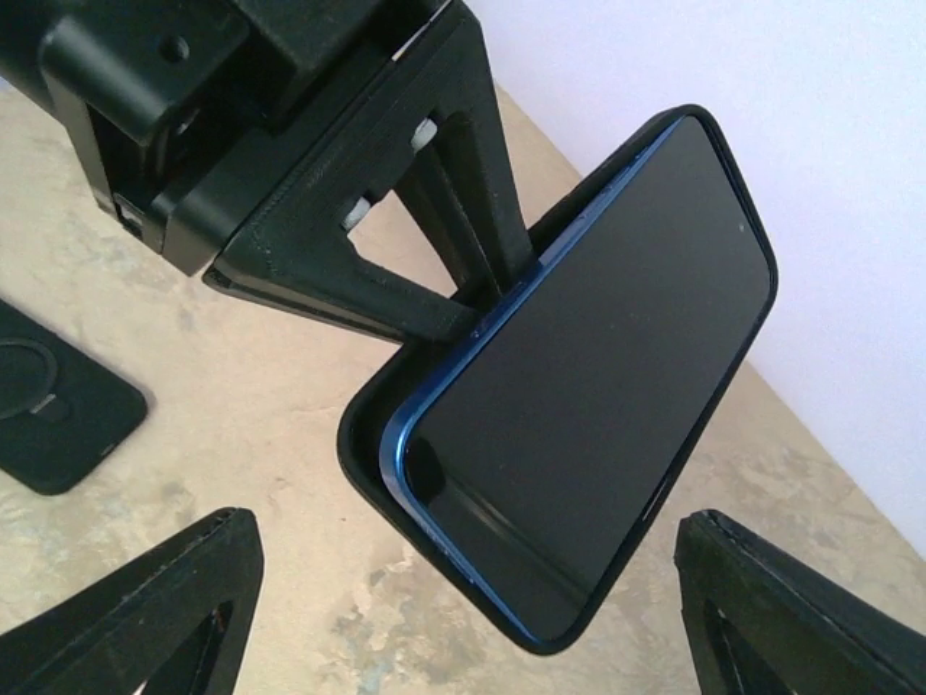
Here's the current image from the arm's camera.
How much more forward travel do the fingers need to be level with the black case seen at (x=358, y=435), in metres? 0.029 m.
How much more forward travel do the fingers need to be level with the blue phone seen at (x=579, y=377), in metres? 0.046 m.
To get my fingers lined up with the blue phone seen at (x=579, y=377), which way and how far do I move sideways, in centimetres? Right by 2.6 cm.
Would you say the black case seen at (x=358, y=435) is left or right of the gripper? Left.
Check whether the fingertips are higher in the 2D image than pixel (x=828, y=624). Yes.
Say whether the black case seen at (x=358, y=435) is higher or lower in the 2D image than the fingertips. Higher.
